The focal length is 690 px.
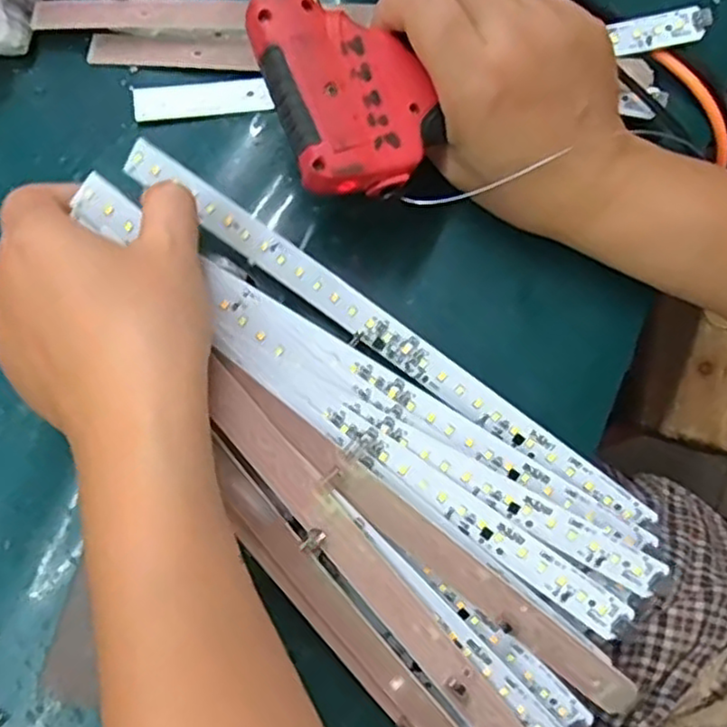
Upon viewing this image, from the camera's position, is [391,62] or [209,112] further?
[209,112]

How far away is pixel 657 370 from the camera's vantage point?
52.0 cm

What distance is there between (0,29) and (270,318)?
8.31 inches

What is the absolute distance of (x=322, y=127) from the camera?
0.28 meters

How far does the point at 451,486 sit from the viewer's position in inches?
11.42

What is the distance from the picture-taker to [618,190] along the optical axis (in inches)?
11.80

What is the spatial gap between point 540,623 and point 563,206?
0.18 meters

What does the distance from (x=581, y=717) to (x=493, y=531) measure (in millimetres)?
84

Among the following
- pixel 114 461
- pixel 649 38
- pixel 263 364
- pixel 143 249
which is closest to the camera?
pixel 114 461

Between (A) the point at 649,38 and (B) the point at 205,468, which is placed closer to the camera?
(B) the point at 205,468

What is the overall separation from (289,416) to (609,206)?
16.6cm

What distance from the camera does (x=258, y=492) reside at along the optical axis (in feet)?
0.89

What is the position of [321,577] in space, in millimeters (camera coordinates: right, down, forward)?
(-16, 84, 270)

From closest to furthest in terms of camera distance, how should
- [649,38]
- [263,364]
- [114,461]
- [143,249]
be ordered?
[114,461] < [143,249] < [263,364] < [649,38]

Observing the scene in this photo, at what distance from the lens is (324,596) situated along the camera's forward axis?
27.2 centimetres

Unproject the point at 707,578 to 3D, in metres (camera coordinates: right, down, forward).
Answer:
(0.196, 0.123, 0.394)

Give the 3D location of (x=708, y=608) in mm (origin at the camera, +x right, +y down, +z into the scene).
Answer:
(187, 133, 374)

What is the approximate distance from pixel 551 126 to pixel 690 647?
0.28 m

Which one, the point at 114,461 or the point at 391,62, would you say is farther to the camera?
the point at 391,62

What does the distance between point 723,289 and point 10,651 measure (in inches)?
13.66

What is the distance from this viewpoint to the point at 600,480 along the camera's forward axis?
303 millimetres

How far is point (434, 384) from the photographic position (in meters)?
0.31

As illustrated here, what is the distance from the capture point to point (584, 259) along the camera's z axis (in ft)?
1.07
